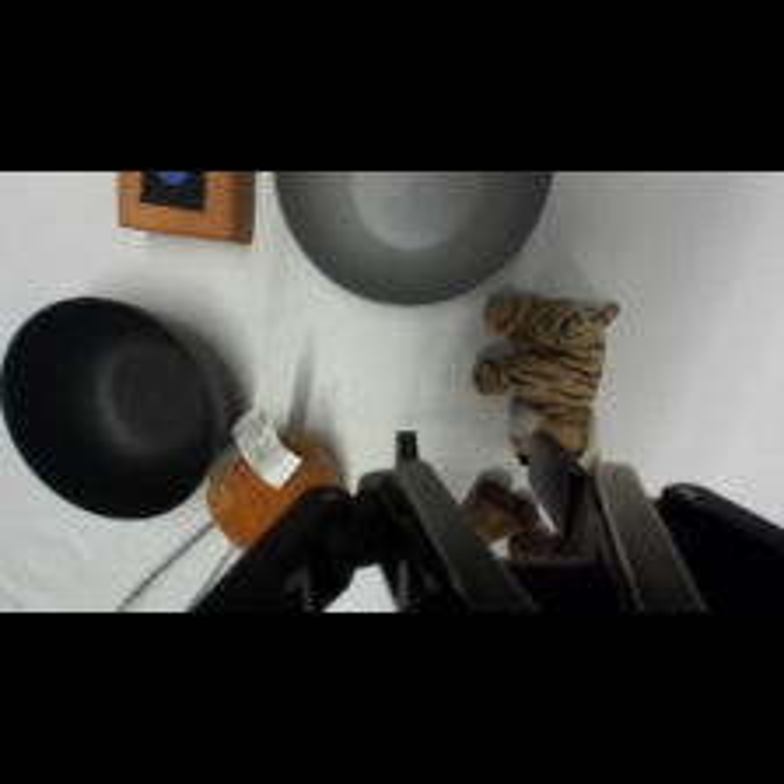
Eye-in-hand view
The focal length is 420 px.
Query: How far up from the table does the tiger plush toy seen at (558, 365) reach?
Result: 2.0 in
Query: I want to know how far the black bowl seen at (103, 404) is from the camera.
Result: 15.0 in
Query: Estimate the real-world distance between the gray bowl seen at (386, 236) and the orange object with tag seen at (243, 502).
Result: 9.0 in
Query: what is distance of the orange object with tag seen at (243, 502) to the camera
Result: 12.1 in
